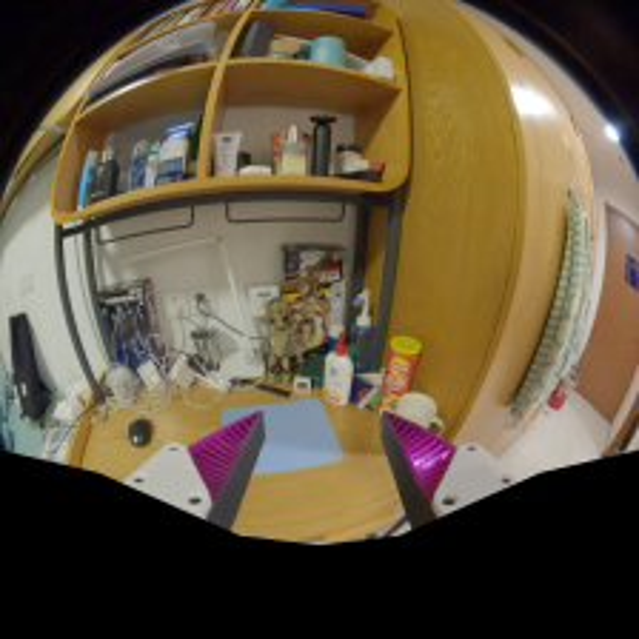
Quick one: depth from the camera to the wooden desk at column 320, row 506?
Approx. 37.2cm.
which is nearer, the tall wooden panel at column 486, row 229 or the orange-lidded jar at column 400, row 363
The tall wooden panel.
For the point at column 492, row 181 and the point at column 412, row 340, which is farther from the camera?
The point at column 412, row 340.
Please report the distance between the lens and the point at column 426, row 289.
Approx. 52.0cm.
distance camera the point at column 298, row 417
Approx. 59.0cm.
